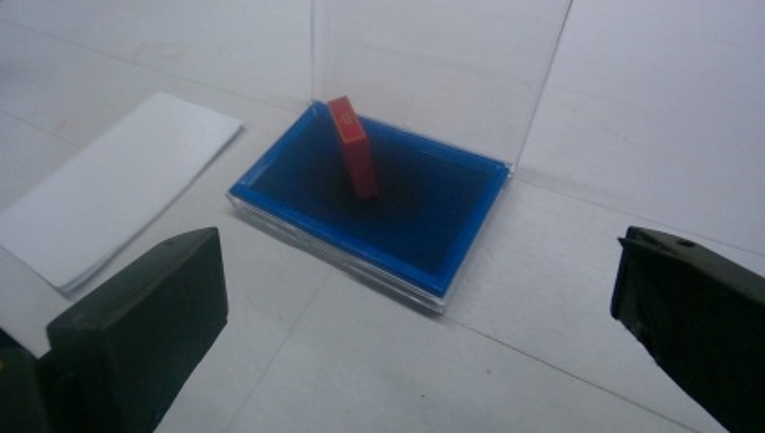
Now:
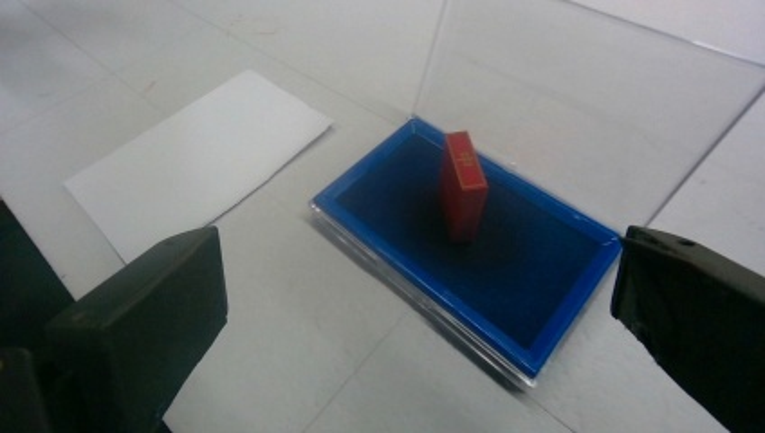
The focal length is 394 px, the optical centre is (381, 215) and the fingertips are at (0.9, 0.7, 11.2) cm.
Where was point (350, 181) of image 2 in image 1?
[263, 168]
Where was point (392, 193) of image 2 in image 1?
[302, 171]
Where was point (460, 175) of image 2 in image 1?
[342, 133]
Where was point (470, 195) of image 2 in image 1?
[353, 148]
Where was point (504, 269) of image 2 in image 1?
[408, 213]
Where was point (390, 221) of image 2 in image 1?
[304, 195]
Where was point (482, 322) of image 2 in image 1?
[396, 262]
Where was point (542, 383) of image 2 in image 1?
[454, 302]
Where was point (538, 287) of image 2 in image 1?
[438, 222]
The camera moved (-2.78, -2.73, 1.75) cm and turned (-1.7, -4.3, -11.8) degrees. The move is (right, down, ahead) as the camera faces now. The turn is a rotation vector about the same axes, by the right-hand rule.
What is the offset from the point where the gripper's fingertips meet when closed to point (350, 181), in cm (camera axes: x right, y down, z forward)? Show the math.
Match in image 1: (263, 168)
Lens distortion: small
Corrected for the turn = (263, 168) rotated by (1.7, 4.3, 11.8) degrees = (307, 137)
Disparity in y = 137 - 181 = -44 px
Pixels from centre = 137 - 215 = -78 px
Depth = (focal length * move down - pixels from centre * move ahead) / disparity = (394 * (-2.73) - (-78) * 1.75) / (-44) = (-1075.62 - (-136.5)) / (-44) = -939.12 / (-44) = 21.3 cm
Right of the camera = (x - centre x) * depth / focal length = (350 - 381) * 21.3 / 394 = -1.7 cm
Down from the camera = (y - centre y) * depth / focal length = (181 - 215) * 21.3 / 394 = -1.8 cm
From the fingertips = (right, down, depth) - fingertips = (-1.7, -1.8, 21.3) - (0.9, 0.7, 11.2) = (-2.6, -2.5, 10.1) cm
Would the fingertips close on that exact spot? no
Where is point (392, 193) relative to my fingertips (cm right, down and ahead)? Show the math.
Match in image 1: (302, 171)
Lens distortion: small
Corrected for the turn = (302, 171) rotated by (1.7, 4.3, 11.8) degrees = (344, 148)
Disparity in x = 344 - 392 = -48 px
Pixels from centre = 344 - 381 = -37 px
Depth = (focal length * move right - pixels from centre * move ahead) / disparity = (394 * (-2.78) - (-37) * 1.75) / (-48) = (-1095.32 - (-64.75)) / (-48) = -1030.57 / (-48) = 21.5 cm
Right of the camera = (x - centre x) * depth / focal length = (392 - 381) * 21.5 / 394 = 0.6 cm
Down from the camera = (y - centre y) * depth / focal length = (193 - 215) * 21.5 / 394 = -1.2 cm
From the fingertips = (right, down, depth) - fingertips = (0.6, -1.2, 21.5) - (0.9, 0.7, 11.2) = (-0.3, -1.9, 10.3) cm
Would the fingertips close on that exact spot? no
